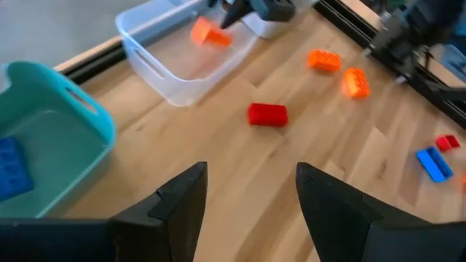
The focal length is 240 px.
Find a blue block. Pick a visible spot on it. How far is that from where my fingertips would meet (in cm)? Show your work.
Where the fingertips would meet: pixel (256, 174), depth ≈ 11.0 cm
Blue block: pixel (11, 168), depth ≈ 25.6 cm
Ahead = object depth - fingertip depth = 25.6 - 11.0 = 14.6 cm
Right of the fingertips ≈ -25.5 cm
Down from the fingertips ≈ 2.0 cm
Distance = √(ahead² + right² + down²) = √(14.6² + (-25.5)² + 2.0²) = 29.5 cm
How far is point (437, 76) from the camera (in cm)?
56.8
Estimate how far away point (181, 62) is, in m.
0.407
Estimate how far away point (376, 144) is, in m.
0.464
